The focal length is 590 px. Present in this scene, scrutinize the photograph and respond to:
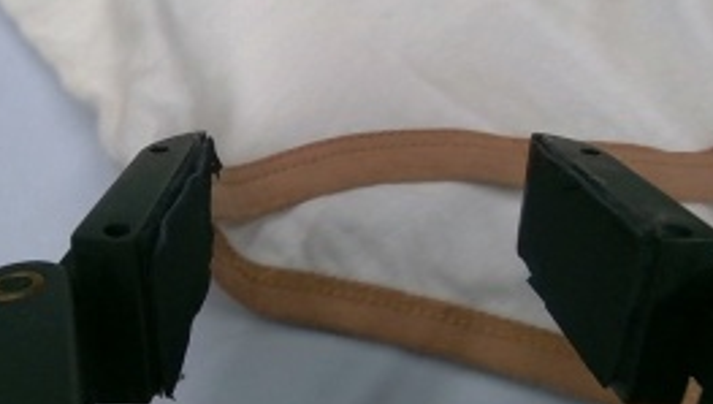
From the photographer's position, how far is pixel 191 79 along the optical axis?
0.15 meters

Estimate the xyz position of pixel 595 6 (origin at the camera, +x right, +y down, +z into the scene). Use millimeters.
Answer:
(64, -52, 157)

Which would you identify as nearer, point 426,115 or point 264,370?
point 264,370

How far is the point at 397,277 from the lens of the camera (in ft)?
0.42

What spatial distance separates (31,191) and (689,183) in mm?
150

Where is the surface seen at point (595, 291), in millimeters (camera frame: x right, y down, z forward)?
(32, 12, 83)

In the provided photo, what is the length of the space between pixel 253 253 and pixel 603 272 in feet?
0.25

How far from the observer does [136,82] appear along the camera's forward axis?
0.477ft

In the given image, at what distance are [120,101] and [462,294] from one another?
9.4cm

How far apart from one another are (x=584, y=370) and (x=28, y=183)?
0.13 m

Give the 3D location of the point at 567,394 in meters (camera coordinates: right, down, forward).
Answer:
(0.042, 0.038, 0.122)

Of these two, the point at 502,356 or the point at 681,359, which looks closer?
the point at 681,359

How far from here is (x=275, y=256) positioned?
13.1cm

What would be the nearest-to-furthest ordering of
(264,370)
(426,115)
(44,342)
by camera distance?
(44,342) → (264,370) → (426,115)

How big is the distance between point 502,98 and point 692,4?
61 mm

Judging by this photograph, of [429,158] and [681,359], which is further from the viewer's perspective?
[429,158]

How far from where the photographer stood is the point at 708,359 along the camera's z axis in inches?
2.88

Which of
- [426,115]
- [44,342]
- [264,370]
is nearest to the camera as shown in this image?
[44,342]

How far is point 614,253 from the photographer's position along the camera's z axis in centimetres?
7.9

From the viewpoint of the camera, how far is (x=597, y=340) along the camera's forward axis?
0.08 meters

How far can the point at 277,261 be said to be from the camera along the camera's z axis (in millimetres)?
130

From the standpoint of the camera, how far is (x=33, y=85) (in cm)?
14.5

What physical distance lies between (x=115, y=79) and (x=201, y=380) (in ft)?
0.26
